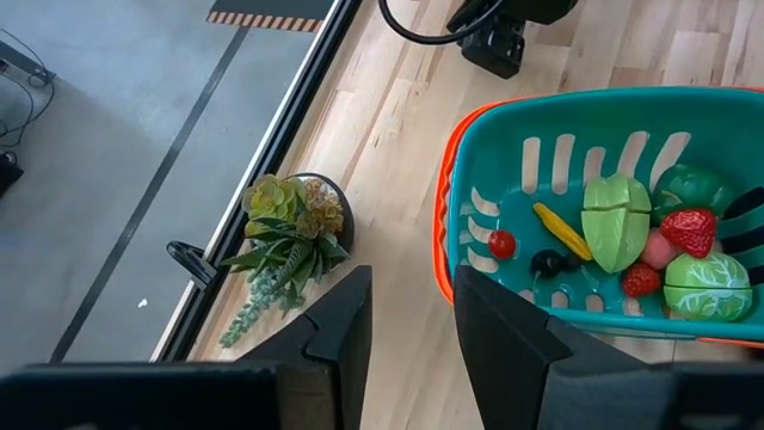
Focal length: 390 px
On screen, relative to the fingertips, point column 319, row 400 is lower.
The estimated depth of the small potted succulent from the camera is 30.1 cm.
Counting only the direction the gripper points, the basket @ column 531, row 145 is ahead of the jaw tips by 23.3 cm.
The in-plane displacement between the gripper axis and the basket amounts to 11.4 cm right and 0.2 cm up.
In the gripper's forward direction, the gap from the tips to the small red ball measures 21.2 cm.
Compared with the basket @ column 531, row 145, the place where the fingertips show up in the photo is lower.
